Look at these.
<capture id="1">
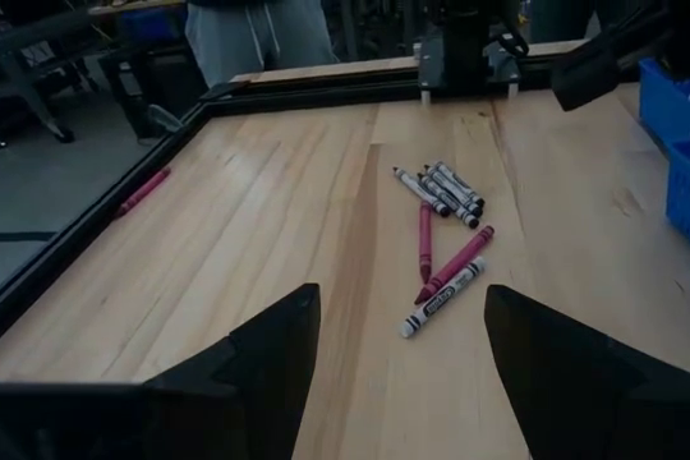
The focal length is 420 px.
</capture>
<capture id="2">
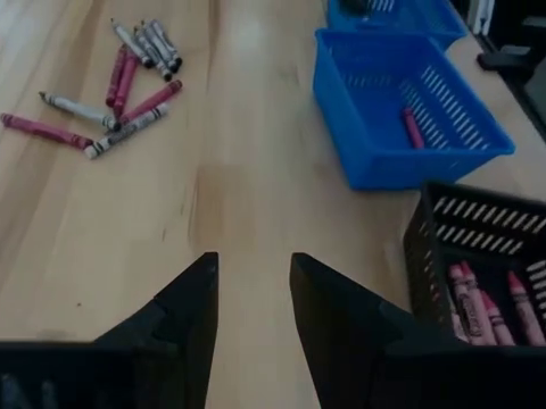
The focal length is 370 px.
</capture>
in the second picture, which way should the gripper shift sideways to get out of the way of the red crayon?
right
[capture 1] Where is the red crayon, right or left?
right
